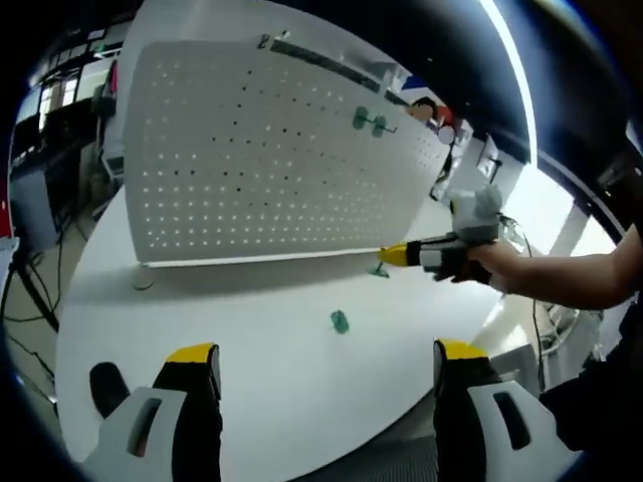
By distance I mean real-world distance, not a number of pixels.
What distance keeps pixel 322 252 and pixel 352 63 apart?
3055 millimetres

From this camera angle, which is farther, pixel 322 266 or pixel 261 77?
pixel 322 266

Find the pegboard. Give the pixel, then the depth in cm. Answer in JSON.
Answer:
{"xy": [262, 171], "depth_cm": 31.2}

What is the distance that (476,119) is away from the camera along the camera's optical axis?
3.160 metres

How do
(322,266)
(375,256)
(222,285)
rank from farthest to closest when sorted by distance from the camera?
1. (375,256)
2. (322,266)
3. (222,285)

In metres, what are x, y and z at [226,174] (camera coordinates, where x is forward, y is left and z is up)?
(0.286, 0.148, 0.108)

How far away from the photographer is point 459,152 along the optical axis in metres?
3.854

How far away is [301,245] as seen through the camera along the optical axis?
1.501 feet

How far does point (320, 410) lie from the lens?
22.2 cm

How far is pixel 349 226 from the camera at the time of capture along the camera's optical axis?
1.615ft

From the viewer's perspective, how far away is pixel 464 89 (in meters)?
2.324

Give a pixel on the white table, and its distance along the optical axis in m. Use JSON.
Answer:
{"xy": [230, 331], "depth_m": 0.278}

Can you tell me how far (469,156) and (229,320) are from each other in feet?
19.041

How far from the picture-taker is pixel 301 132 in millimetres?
299

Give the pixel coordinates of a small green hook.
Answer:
(380, 270)

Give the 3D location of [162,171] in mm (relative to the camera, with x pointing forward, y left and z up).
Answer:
(225, 232, 106)

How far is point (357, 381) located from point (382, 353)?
0.077 metres

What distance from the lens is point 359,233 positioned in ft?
1.736

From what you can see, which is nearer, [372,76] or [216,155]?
[216,155]

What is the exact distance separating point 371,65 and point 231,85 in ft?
10.735
